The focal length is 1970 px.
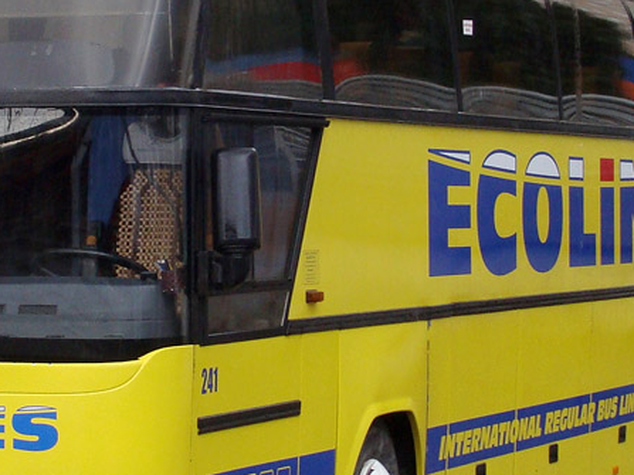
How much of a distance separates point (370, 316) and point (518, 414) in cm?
221

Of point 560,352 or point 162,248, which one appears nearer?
point 162,248

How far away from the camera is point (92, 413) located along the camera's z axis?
7.22 m

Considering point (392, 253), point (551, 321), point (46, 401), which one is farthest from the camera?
point (551, 321)

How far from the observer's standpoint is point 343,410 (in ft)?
28.9

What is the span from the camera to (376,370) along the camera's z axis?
30.2ft

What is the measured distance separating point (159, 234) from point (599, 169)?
5.47 metres

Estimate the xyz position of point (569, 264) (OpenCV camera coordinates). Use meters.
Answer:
(1.50, 0.16, 11.85)

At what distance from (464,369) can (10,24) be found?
371cm

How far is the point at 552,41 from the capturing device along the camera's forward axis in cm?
1162

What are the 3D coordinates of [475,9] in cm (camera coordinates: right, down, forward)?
(84, -121, 1055)

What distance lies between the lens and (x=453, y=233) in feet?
33.5

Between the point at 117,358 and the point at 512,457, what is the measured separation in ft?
13.8

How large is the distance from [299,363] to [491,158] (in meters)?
2.66

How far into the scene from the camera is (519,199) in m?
11.0

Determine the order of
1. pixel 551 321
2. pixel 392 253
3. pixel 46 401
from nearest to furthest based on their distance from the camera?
1. pixel 46 401
2. pixel 392 253
3. pixel 551 321

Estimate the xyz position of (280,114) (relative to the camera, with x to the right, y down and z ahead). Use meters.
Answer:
(-0.15, -0.51, 8.18)

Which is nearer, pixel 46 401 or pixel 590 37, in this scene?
pixel 46 401

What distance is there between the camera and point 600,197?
1233cm

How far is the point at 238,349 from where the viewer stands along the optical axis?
7.82 metres

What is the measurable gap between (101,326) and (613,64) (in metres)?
6.19

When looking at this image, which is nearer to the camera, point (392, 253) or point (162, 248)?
point (162, 248)

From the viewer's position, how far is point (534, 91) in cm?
1128
